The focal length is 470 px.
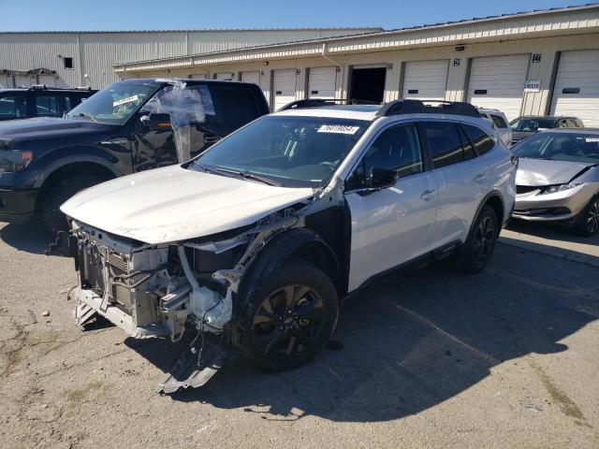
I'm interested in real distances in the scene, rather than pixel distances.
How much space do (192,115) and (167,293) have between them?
4.26m

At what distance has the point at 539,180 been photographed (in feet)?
24.1

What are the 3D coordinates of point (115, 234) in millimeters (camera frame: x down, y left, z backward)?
(60, 1129, -2883)

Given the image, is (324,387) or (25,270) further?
(25,270)

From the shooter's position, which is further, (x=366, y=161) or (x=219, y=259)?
(x=366, y=161)

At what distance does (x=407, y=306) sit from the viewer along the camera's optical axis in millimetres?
4473

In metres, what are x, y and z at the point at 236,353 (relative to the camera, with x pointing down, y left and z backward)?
(0.82, 0.40, -2.99)

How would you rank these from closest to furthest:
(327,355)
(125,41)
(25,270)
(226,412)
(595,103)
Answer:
(226,412) → (327,355) → (25,270) → (595,103) → (125,41)

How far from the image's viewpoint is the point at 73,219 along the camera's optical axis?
335cm

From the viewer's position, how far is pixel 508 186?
563cm

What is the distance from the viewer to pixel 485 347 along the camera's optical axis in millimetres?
3773

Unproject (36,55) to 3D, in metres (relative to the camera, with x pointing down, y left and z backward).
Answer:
(-15.23, 23.66, -42.31)

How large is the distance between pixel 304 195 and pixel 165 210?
3.07 feet

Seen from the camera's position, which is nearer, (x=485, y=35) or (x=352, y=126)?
(x=352, y=126)

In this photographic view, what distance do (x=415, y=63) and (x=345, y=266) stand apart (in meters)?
15.2

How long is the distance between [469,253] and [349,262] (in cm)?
219

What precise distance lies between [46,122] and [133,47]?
130ft

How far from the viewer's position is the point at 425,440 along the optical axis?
2672 mm

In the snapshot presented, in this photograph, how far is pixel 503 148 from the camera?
562cm

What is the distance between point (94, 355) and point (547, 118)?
1309cm

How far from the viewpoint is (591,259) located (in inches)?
246

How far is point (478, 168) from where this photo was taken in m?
4.99

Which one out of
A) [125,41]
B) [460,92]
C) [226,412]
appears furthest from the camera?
[125,41]
